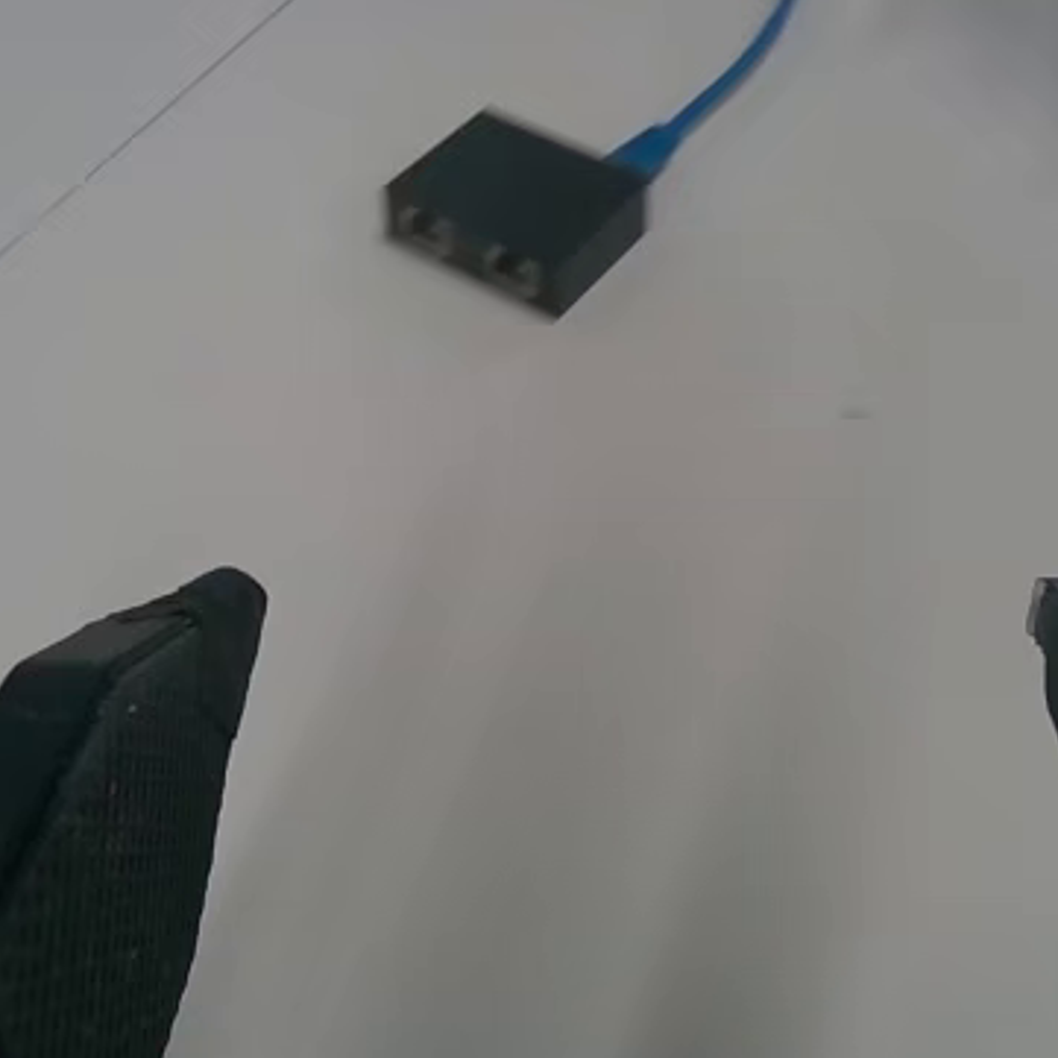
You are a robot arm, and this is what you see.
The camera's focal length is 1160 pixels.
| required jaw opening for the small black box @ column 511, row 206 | 5.8cm |
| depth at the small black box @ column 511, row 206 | 28.9cm |
